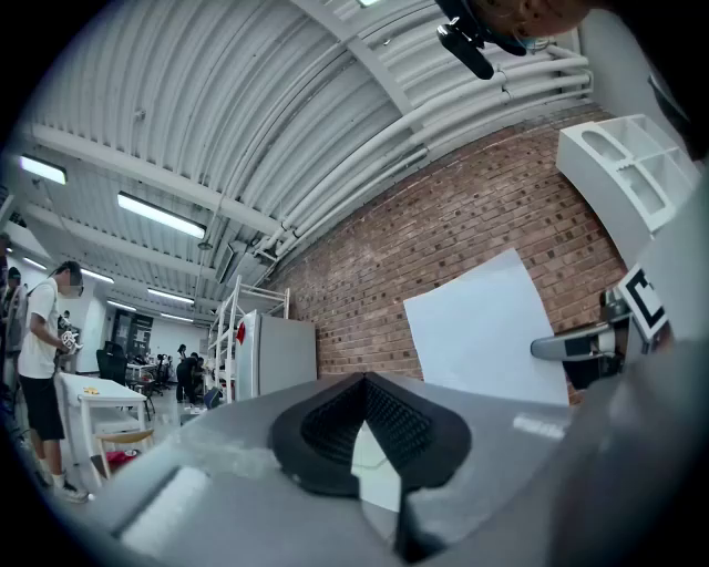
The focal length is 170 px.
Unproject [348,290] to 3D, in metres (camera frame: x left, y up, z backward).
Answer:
(0.068, -0.043, -1.369)

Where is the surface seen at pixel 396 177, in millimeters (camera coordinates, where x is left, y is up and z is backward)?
(-350, 964, -1317)

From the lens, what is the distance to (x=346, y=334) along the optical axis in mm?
1267

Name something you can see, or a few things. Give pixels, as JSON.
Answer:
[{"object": "paper", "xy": [483, 331]}]

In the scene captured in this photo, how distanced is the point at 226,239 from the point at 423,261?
108.77 inches

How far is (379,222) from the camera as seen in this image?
52.70 inches

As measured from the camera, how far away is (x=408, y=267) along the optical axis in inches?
41.92

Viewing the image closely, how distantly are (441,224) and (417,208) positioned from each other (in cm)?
24.9

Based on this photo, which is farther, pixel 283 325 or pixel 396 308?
pixel 283 325

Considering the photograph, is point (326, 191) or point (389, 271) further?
point (326, 191)

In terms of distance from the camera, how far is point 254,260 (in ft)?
7.307

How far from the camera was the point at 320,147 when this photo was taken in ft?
4.200

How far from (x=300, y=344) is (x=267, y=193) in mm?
1709

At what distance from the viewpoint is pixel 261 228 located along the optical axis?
1886 mm

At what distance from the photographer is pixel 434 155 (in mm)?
1079

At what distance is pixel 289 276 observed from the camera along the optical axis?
2183 mm

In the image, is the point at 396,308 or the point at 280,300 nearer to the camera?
the point at 396,308

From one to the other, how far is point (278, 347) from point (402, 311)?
2.970 ft
